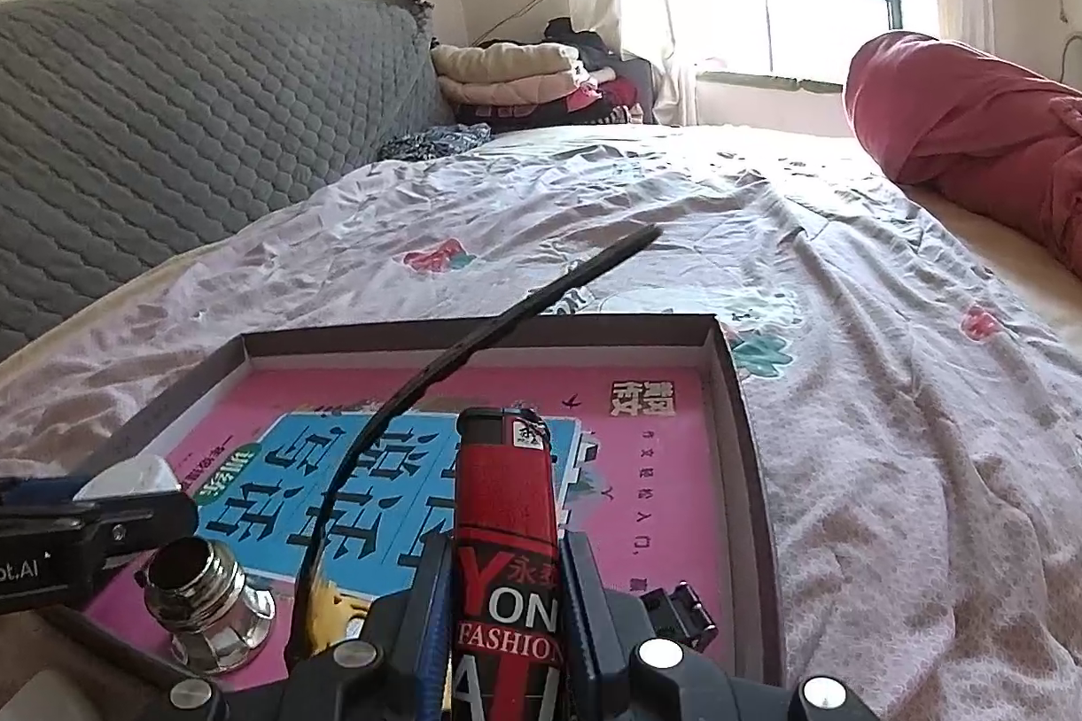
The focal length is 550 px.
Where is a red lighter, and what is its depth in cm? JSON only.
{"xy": [505, 570], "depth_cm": 10.7}
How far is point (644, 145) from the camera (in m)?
1.035
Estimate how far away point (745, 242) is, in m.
0.462
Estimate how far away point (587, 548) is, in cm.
11.1
